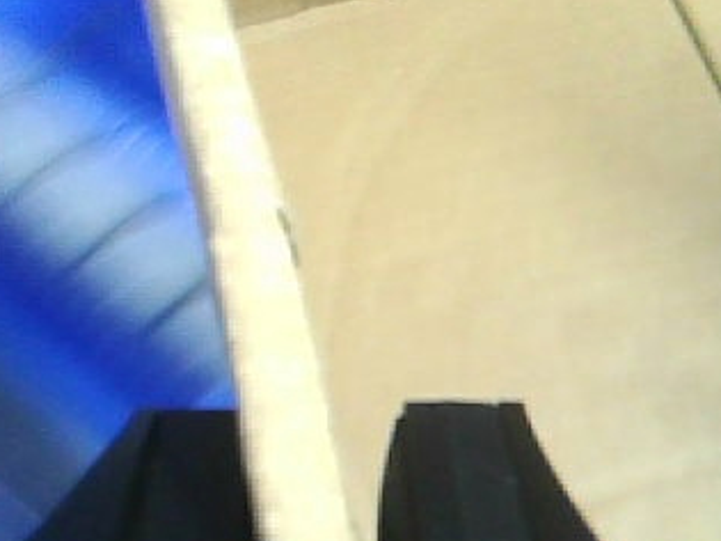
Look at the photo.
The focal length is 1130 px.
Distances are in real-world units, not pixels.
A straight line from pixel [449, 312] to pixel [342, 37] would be 0.091m long.
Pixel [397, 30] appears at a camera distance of 0.335m.
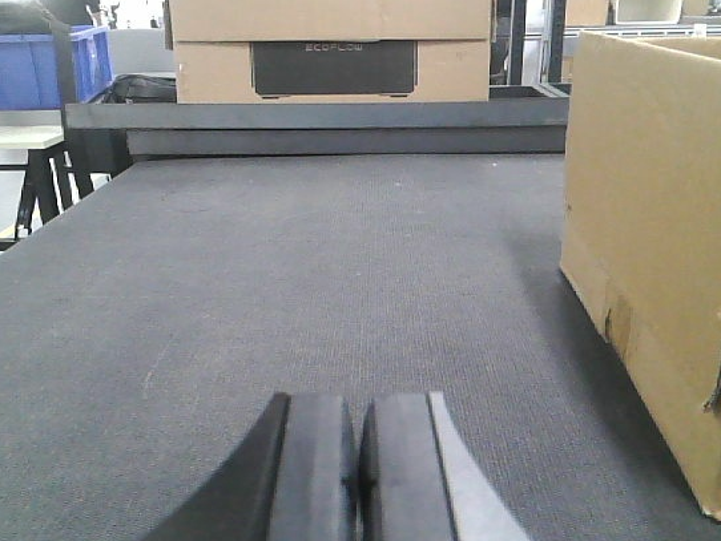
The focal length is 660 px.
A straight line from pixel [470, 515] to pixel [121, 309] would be 0.486m long.
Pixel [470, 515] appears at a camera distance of 0.076m.
